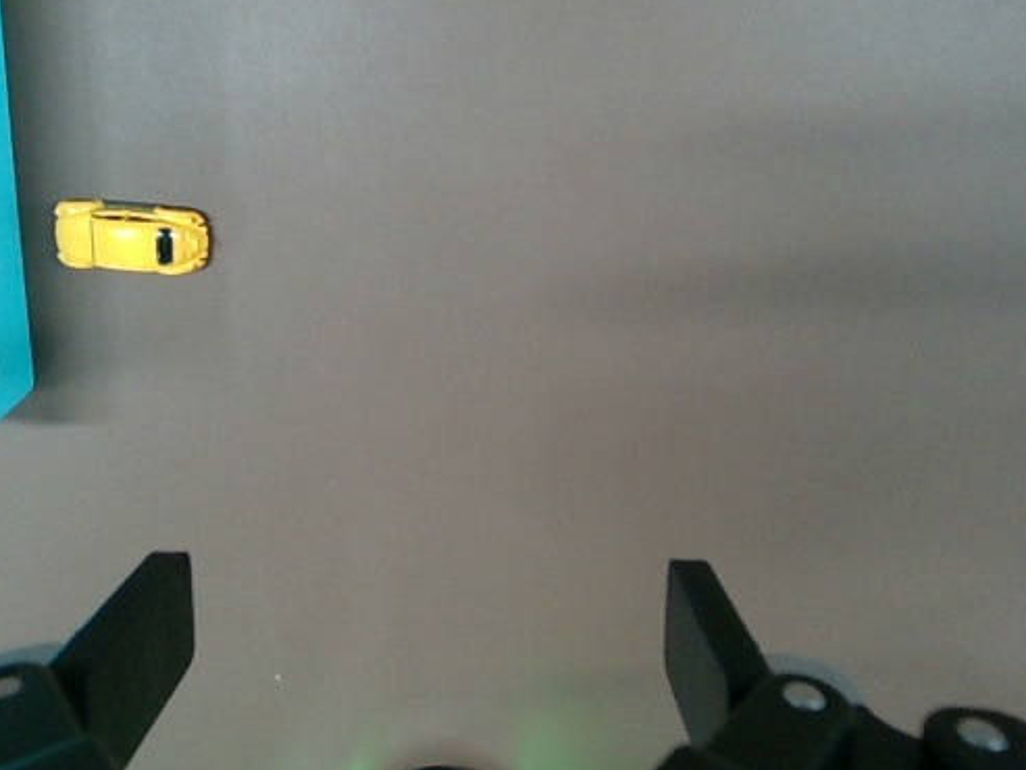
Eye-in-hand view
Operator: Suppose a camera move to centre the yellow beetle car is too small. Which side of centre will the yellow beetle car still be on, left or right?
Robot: left
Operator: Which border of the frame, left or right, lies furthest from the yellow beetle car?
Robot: right
